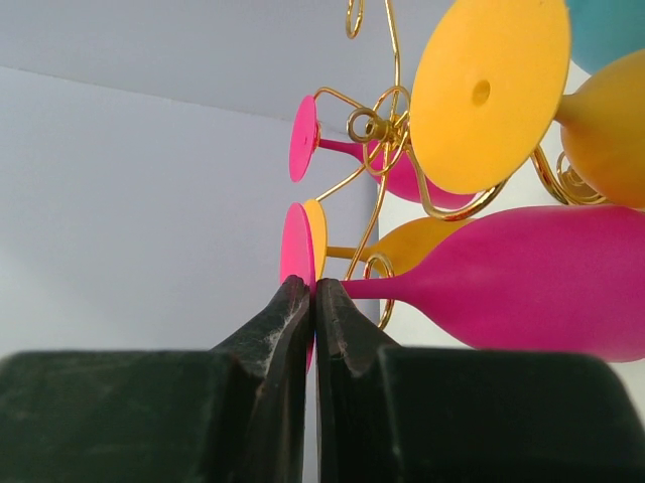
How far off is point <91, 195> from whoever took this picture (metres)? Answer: Maybe 0.736m.
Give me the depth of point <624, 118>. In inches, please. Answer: The camera is 6.0in from point <624, 118>.
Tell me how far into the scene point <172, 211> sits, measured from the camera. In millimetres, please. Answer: It's about 788mm away.
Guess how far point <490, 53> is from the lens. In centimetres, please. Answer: Around 13.6cm.
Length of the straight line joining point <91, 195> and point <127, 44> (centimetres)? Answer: They're about 28.1cm apart.
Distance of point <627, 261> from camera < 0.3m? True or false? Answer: True
